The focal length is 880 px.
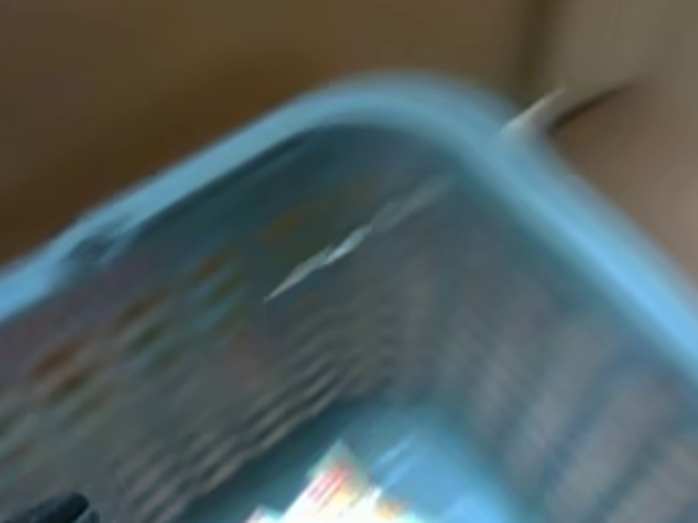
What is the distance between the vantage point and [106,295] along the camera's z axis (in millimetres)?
385

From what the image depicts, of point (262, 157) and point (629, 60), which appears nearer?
point (262, 157)

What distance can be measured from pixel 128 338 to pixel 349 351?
6.14 inches

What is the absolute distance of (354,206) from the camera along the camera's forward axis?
0.428 metres

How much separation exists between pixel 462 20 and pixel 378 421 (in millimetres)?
272

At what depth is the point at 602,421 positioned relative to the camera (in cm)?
39.0

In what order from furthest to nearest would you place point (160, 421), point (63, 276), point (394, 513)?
1. point (394, 513)
2. point (160, 421)
3. point (63, 276)

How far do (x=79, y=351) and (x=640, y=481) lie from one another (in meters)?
0.251

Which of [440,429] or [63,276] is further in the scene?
[440,429]

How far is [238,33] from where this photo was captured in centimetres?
48.3

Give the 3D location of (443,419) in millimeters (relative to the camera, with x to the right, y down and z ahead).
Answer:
(61, 100, 561)

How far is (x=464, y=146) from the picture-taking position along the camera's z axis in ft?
1.196

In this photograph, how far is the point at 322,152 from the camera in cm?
39.5

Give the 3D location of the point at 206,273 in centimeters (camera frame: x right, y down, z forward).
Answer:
(-6.0, 0.5, 41.2)

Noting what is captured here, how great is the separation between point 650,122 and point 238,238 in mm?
486

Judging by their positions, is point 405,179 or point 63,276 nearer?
point 63,276

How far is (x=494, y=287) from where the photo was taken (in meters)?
0.405

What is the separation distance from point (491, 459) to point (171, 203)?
263 millimetres

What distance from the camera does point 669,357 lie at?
31.7 centimetres

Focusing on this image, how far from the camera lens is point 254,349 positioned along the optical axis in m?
0.477

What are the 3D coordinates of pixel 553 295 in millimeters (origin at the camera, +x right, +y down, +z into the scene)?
(87, 14, 365)

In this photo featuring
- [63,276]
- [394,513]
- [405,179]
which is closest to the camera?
[63,276]
